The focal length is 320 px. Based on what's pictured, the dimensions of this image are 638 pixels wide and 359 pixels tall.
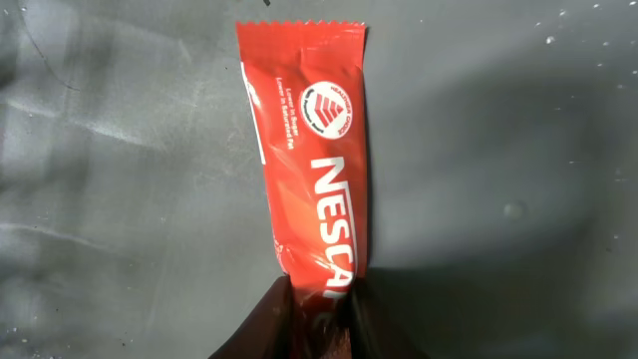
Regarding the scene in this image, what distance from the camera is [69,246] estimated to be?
0.10m

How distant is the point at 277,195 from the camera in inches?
3.32

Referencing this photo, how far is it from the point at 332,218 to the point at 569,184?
66mm

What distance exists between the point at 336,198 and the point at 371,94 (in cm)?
3.0

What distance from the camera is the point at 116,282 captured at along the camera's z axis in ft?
0.33

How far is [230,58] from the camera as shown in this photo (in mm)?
90

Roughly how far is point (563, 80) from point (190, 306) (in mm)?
124

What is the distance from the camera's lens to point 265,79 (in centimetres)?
8.1

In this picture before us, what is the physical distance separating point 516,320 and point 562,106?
62mm

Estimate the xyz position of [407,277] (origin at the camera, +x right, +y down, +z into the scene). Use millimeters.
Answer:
(24, 28, 92)

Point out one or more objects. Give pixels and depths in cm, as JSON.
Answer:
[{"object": "red sachet", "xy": [311, 150], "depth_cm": 8.1}]

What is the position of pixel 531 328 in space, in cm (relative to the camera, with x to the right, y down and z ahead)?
(6.2, 4.4, 9.4)

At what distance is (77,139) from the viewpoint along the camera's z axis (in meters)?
0.10

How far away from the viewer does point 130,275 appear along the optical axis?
9.9 centimetres

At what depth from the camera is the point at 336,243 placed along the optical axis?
0.08 meters
